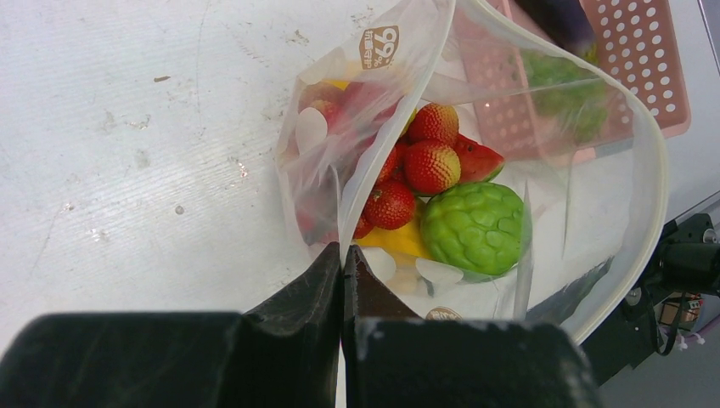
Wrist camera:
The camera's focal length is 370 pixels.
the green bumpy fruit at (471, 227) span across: 6.6 cm
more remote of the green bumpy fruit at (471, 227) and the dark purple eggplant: the dark purple eggplant
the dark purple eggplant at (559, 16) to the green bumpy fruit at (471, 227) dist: 30.8 cm
